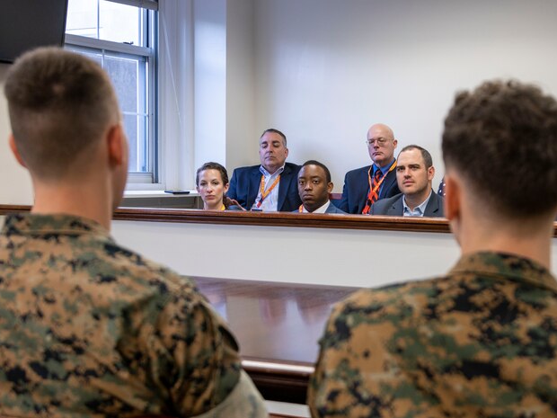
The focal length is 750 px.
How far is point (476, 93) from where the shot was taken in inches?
41.5

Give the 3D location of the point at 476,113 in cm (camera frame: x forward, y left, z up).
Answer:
(102, -27, 13)

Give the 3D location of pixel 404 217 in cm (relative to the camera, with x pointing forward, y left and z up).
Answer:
(344, -58, -4)

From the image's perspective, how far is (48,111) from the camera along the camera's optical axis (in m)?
1.20

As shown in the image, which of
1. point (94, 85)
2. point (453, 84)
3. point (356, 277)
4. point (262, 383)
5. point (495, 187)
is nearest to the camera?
point (495, 187)

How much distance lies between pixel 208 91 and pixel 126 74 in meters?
0.80

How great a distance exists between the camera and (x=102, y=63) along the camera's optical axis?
6850 millimetres

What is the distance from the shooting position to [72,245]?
1.16 meters

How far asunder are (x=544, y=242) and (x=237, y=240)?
112 inches

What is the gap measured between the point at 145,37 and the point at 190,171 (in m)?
1.36

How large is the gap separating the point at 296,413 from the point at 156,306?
2.58 m

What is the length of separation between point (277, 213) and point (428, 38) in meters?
3.73

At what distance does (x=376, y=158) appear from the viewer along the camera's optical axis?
6.23 meters

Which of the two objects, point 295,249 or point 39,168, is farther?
point 295,249

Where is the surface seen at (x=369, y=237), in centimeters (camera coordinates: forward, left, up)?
(354, -43, -14)

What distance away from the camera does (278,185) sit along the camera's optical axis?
6.68m

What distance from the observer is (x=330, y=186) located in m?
5.07

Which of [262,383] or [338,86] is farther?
[338,86]

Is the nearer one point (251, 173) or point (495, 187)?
point (495, 187)

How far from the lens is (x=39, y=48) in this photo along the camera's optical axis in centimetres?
127

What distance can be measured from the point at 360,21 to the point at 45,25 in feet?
11.1

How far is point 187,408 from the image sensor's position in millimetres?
1131

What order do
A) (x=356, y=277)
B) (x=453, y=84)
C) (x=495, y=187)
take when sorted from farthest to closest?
(x=453, y=84) → (x=356, y=277) → (x=495, y=187)
